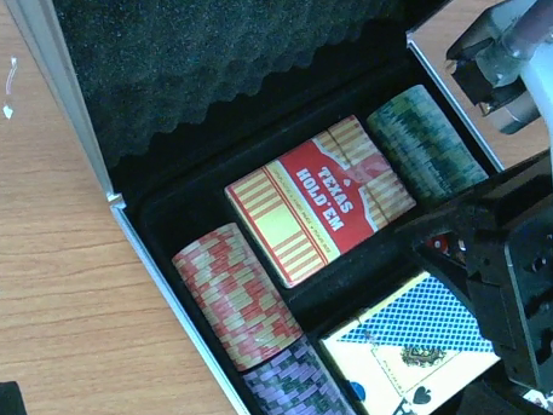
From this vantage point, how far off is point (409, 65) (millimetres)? 294 mm
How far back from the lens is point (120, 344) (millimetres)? 251 mm
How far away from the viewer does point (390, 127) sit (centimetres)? 28.2 cm
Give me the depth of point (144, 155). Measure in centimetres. 23.6 cm
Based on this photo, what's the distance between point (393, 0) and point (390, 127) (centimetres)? 6.6 cm
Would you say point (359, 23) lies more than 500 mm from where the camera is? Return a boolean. False
